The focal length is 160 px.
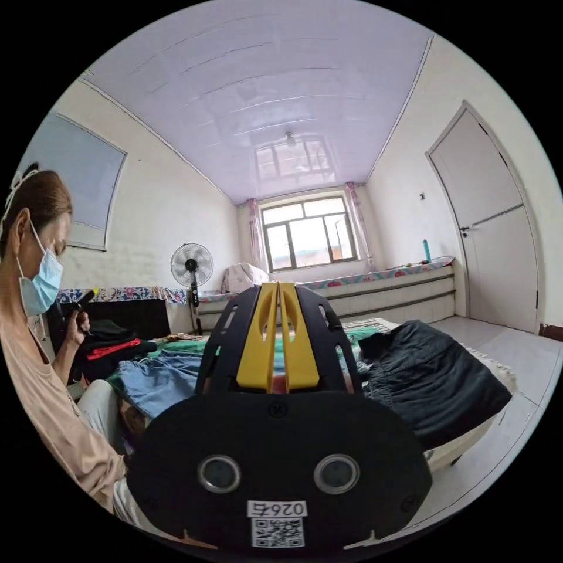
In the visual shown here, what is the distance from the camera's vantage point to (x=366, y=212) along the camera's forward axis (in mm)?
3952

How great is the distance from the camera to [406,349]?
490 millimetres

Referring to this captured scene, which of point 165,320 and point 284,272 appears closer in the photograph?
point 165,320

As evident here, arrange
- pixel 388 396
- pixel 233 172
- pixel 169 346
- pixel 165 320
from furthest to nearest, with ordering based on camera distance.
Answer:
pixel 233 172 > pixel 165 320 > pixel 169 346 > pixel 388 396

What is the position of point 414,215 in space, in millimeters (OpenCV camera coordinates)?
(2486, -1297, 2344)

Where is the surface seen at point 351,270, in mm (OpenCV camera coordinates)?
(1828, -381, 4118)

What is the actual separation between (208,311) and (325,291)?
5.450 ft

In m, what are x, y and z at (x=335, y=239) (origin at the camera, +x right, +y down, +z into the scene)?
(1.494, -1.259, 4.377)

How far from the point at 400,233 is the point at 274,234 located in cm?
327.3

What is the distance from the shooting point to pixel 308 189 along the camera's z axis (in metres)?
4.206

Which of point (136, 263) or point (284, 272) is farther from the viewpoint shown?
point (284, 272)

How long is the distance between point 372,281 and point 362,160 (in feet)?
10.656

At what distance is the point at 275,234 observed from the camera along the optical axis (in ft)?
15.090

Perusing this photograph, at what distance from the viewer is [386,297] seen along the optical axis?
1.894 m

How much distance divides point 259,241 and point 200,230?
177.1 cm

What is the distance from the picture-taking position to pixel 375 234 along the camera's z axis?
3.919 metres

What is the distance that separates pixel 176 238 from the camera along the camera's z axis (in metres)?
2.165

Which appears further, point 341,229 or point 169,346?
point 341,229

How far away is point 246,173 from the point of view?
10.702ft

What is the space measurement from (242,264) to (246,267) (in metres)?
0.130

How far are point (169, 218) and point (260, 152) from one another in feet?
7.270

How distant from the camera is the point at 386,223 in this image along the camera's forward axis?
3412 mm

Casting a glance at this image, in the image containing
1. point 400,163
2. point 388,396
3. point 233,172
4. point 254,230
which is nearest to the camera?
point 388,396
